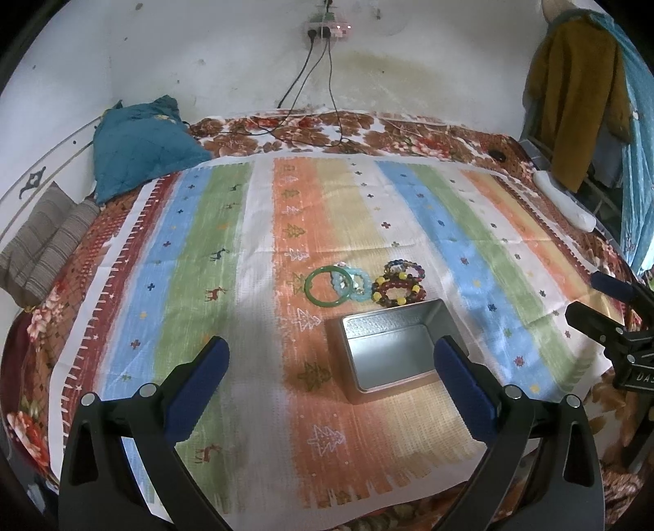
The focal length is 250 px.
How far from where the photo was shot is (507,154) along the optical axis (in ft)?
2.99

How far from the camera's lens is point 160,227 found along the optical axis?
1.534 ft

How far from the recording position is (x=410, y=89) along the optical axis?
0.87m

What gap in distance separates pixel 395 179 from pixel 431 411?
600 mm

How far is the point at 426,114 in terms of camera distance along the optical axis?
96.8 centimetres

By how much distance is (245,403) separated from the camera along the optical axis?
25.3cm

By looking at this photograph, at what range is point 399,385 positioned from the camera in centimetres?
24.1

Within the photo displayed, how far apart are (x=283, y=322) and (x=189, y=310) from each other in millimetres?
151

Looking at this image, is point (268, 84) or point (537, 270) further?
point (268, 84)

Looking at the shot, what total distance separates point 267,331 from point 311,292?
0.09 metres

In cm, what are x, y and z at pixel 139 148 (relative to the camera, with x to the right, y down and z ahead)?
(-58.6, -37.1, 53.4)

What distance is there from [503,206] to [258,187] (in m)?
0.74

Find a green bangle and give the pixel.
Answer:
[326, 287]

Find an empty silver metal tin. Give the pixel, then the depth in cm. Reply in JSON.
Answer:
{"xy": [394, 354], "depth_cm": 31.8}

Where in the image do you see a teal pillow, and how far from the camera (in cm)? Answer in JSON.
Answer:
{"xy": [138, 142], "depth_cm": 53.2}

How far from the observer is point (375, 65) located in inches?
31.05

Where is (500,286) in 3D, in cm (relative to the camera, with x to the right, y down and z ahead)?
(34.3, 3.4, 42.5)

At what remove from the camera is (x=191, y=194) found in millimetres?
555

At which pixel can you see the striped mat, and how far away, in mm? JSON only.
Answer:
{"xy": [228, 253], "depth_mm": 425}

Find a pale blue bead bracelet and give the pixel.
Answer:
[355, 284]

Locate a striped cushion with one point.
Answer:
(45, 242)

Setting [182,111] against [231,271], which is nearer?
[231,271]

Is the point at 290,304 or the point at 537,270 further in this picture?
the point at 537,270
